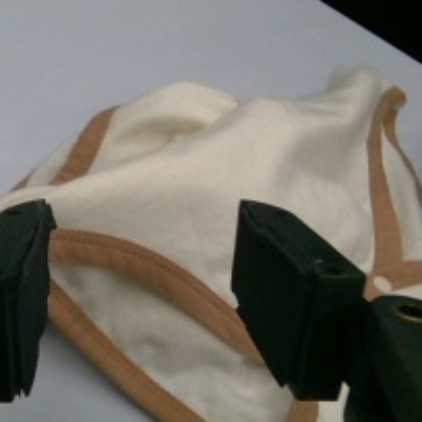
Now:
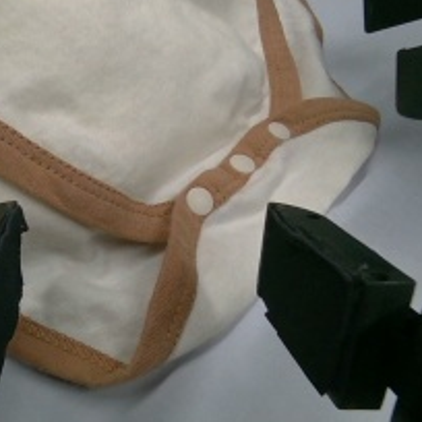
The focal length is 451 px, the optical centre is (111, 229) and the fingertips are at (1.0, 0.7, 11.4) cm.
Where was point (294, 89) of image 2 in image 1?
[396, 247]
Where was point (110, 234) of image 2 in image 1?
[253, 358]
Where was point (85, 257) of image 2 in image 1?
[234, 372]
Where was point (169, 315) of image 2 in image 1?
out of view
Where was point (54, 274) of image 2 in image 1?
[213, 382]
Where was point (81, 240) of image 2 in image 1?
[235, 362]
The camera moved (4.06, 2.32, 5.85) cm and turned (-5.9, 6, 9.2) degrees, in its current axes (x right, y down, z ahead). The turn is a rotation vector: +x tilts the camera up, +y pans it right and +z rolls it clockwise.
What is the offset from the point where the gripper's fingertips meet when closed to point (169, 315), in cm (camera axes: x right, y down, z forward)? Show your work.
Match in image 1: out of view, so can't triangulate
Depth by eye ≈ 11.8 cm
Right of the camera = (x - centre x) * depth / focal length = (169 - 111) * 11.8 / 451 = 1.5 cm
Down from the camera = (y - centre y) * depth / focal length = (315 - 229) * 11.8 / 451 = 2.3 cm
From the fingertips = (right, down, depth) - fingertips = (1.5, 2.3, 11.8) - (1.0, 0.7, 11.4) = (0.5, 1.6, 0.4) cm
Would the fingertips close on that exact spot? maybe
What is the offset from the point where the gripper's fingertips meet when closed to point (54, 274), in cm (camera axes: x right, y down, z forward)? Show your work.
Match in image 1: (213, 382)
Lens distortion: small
Without the rotation = (213, 382) rotated by (5.9, -6, -9.2) degrees = (181, 316)
Disparity in x = 181 - 54 = 127 px
Pixels from centre = 181 - 111 = 70 px
Depth = (focal length * move right - pixels from centre * move ahead) / disparity = (451 * 4.06 - 70 * 5.85) / 127 = (1831.06 - 409.5) / 127 = 1421.56 / 127 = 11.2 cm
Right of the camera = (x - centre x) * depth / focal length = (54 - 111) * 11.2 / 451 = -1.4 cm
Down from the camera = (y - centre y) * depth / focal length = (274 - 229) * 11.2 / 451 = 1.1 cm
From the fingertips = (right, down, depth) - fingertips = (-1.4, 1.1, 11.2) - (1.0, 0.7, 11.4) = (-2.4, 0.4, -0.2) cm
Would the fingertips close on that exact spot? maybe
